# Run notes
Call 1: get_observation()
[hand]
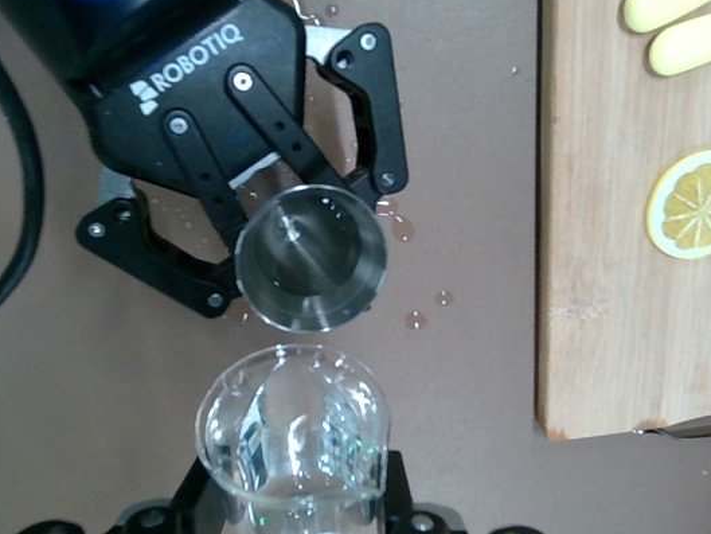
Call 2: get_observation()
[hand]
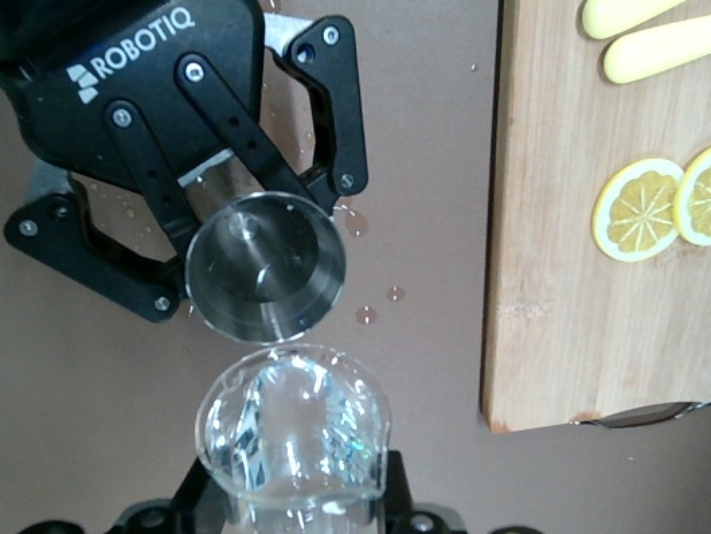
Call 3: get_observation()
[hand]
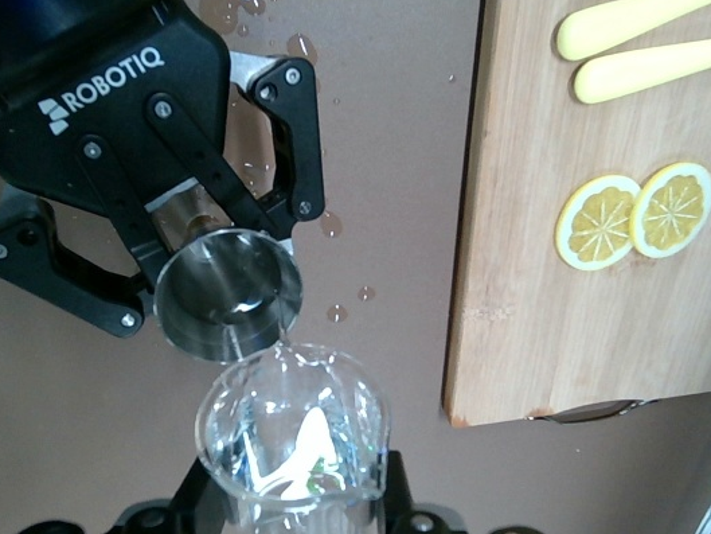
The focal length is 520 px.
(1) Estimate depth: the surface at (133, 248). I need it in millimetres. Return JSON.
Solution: {"answer_mm": 151}
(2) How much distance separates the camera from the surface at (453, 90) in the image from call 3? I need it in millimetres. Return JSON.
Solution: {"answer_mm": 283}
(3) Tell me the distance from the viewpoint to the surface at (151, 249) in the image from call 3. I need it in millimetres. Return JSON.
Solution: {"answer_mm": 153}
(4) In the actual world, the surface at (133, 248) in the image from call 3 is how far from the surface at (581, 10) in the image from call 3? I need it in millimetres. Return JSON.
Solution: {"answer_mm": 240}
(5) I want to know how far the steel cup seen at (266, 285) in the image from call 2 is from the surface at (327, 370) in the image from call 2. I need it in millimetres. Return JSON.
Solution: {"answer_mm": 31}
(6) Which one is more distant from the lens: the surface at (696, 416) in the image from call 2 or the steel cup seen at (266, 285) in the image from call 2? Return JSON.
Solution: {"answer": "surface at (696, 416) in the image from call 2"}
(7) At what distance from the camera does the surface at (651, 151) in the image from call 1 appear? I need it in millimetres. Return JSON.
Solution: {"answer_mm": 280}
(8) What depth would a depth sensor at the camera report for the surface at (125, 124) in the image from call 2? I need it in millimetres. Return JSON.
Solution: {"answer_mm": 135}
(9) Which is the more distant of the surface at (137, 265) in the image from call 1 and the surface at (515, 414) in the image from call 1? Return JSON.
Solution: {"answer": "surface at (515, 414) in the image from call 1"}
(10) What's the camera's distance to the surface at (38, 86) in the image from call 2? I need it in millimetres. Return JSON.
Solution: {"answer_mm": 125}
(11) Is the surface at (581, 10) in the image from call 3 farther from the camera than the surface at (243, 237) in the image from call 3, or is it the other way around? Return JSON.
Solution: {"answer": "surface at (581, 10) in the image from call 3"}
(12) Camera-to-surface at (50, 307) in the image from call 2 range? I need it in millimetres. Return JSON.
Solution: {"answer_mm": 284}
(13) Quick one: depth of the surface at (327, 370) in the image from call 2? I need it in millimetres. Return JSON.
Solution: {"answer_mm": 155}
